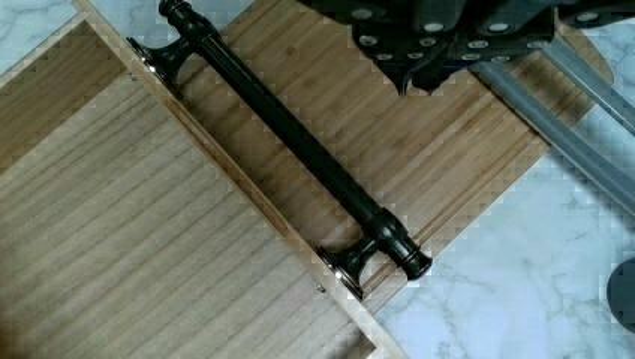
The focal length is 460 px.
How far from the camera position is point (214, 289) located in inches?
15.79

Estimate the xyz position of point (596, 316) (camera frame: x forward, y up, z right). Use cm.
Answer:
(39.6, -12.2, 23.3)

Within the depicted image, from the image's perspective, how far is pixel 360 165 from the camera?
0.421 metres

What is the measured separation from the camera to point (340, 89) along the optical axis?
0.436 metres

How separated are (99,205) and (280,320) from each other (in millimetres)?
194

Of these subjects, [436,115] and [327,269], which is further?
[436,115]

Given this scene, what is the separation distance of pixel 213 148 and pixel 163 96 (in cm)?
5.2

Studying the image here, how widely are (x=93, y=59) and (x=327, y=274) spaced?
0.920ft

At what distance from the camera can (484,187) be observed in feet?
1.350

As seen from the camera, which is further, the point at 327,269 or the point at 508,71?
the point at 508,71

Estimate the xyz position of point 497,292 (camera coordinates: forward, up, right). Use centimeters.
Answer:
(40.5, -10.3, 15.1)

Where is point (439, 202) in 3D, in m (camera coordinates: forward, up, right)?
(0.411, -0.025, 0.102)

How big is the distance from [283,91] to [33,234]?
0.262m

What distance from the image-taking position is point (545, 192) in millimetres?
419

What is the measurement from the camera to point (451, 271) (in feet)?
1.347

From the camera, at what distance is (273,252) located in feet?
1.334

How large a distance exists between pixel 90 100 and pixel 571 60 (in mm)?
432

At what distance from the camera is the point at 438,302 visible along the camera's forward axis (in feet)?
1.333

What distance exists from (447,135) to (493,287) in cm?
14.1

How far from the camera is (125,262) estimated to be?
0.409m
